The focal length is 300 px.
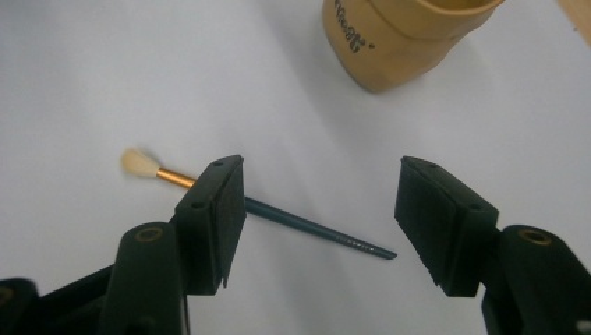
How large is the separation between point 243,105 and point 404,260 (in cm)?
13.6

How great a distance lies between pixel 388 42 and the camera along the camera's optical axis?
151 mm

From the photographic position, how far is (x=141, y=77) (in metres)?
0.182

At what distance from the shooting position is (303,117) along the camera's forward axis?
190 millimetres

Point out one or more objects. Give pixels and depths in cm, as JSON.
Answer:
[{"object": "brush", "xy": [265, 210], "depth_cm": 17.2}]

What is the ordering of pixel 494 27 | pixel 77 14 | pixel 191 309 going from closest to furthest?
1. pixel 191 309
2. pixel 77 14
3. pixel 494 27

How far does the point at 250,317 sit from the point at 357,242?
7.3 cm

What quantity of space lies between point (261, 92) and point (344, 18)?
0.065 meters

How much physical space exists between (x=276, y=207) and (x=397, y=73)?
0.103 metres

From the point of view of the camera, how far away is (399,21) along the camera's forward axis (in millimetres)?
136

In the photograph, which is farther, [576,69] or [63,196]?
[576,69]

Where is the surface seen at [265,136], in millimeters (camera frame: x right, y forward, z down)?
(-17, 185, -20)

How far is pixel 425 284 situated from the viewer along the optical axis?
17.8 cm

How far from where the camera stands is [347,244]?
0.576 ft

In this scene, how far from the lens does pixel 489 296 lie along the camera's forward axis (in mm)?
69

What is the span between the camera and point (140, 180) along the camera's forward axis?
0.171 meters

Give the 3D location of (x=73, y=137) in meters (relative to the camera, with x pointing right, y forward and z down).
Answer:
(-0.126, 0.171, -0.018)

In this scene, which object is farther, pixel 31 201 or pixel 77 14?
pixel 77 14
